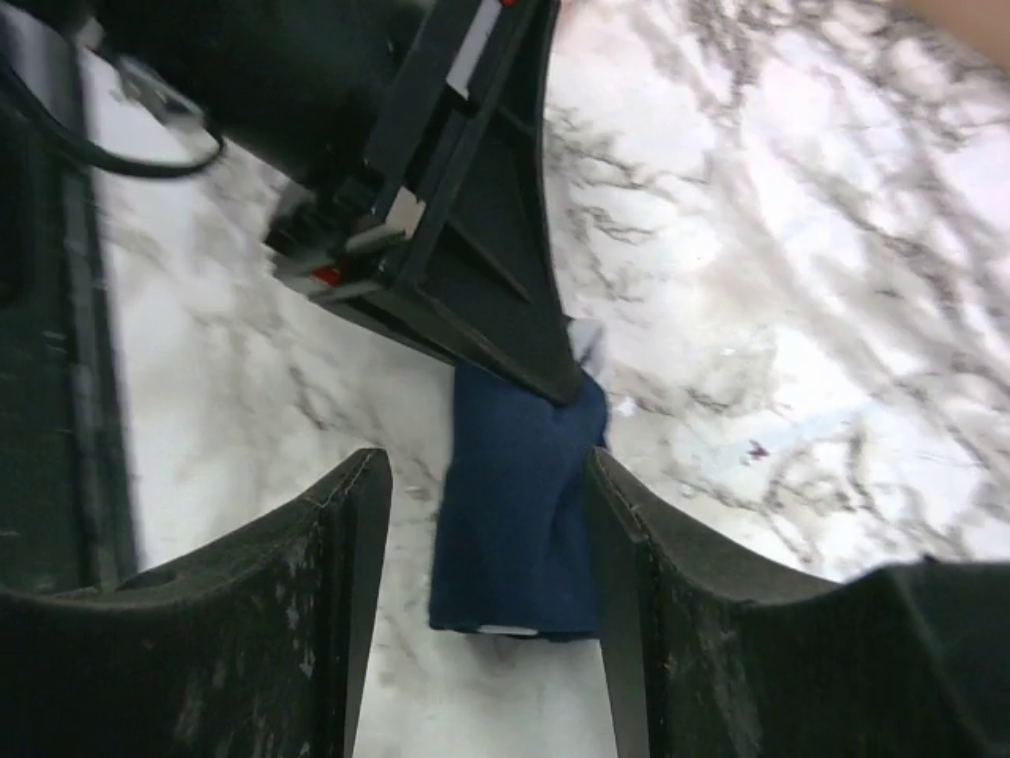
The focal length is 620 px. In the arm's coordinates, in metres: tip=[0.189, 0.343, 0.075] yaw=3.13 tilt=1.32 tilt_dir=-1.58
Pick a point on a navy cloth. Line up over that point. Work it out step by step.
Navy cloth: pixel (510, 567)
Where the gripper would land: (492, 498)
Offset right in the picture ≈ 0.005 m
Offset up in the picture ≈ -0.019 m
Picture right, in the arm's axes = (cos(yaw), sin(yaw)) = (cos(3.13), sin(3.13)) = (-1.000, 0.012)
Picture up, in the arm's axes = (-sin(yaw), cos(yaw)) = (-0.012, -1.000)
Move = offset right * picture right + offset up * picture up = 0.005 * (-1.000, 0.012) + (-0.019) * (-0.012, -1.000) = (-0.005, 0.019) m
Target = tip + move = (0.189, 0.343) + (-0.005, 0.019) = (0.184, 0.362) m
Distance to move = sqrt((-0.005)^2 + 0.019^2) = 0.01965 m
Lined up already (within 0.02 m)? 0.01965 < 0.02, so yes
